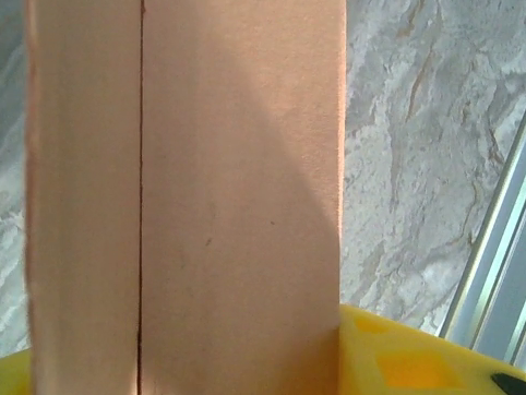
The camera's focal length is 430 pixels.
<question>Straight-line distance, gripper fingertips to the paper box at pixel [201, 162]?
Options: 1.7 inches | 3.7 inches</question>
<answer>1.7 inches</answer>
